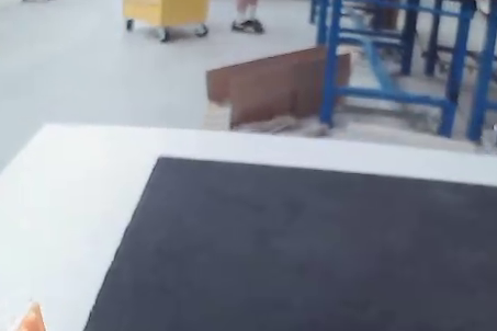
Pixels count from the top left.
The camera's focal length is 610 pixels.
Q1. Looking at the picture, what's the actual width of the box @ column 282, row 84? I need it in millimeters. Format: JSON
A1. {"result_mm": 309}

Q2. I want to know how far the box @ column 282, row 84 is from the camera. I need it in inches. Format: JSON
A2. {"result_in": 118.7}

